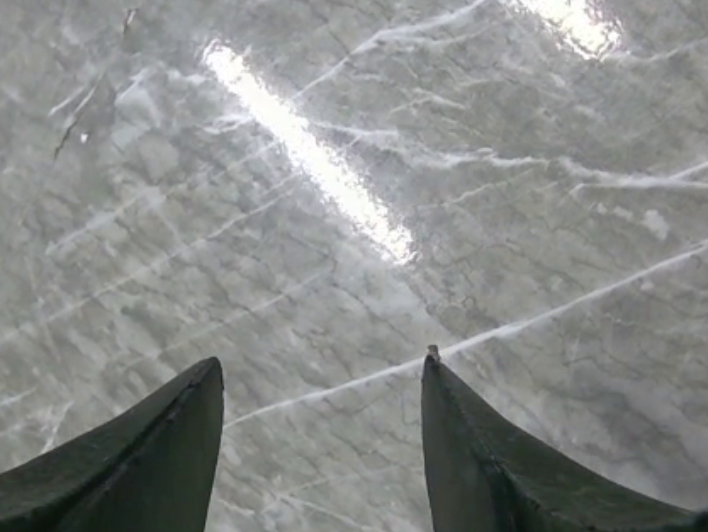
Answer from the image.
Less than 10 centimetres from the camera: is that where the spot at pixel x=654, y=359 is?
Nope

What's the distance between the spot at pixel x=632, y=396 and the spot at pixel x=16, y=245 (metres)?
0.280 metres

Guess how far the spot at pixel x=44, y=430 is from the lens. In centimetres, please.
33.1 centimetres

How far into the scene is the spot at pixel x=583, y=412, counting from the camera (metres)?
0.215 metres

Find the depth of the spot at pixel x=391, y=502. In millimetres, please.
249 millimetres

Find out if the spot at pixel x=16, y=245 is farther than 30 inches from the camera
Nope

